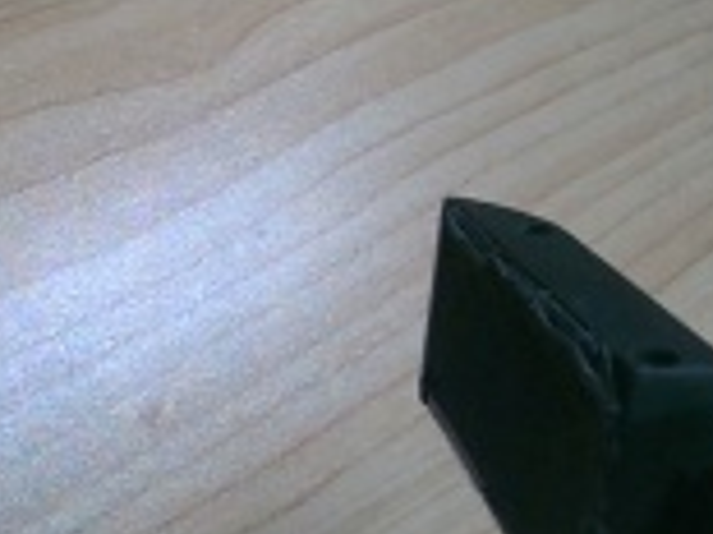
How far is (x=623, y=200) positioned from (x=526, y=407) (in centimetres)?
11.0

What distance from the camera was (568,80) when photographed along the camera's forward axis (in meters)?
0.203

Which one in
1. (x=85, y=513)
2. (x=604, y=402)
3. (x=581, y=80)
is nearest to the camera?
(x=604, y=402)

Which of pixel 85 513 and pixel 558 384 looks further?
pixel 85 513

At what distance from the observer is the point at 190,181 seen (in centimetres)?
15.5

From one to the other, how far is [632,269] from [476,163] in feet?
0.107

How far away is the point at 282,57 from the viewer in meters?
0.174

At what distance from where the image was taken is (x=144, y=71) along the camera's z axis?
0.524 ft

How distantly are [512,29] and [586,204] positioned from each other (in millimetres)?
38

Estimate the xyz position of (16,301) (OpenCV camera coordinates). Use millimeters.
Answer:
(-47, 5, 133)

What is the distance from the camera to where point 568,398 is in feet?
0.280

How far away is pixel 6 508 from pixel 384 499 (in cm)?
5.4

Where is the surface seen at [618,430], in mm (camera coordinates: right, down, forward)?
(19, 12, 80)

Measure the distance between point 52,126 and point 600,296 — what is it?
0.091 m

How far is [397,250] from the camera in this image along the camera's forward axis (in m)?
0.166

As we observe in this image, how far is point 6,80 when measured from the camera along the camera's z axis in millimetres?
147

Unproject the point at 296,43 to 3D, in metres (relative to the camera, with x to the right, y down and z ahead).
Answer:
(-0.011, -0.039, 0.177)

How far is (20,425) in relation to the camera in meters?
0.125

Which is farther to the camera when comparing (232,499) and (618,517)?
(232,499)

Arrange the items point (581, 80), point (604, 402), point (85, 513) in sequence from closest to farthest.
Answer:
point (604, 402), point (85, 513), point (581, 80)

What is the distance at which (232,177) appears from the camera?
0.519ft

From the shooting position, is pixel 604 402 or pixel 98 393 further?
pixel 98 393
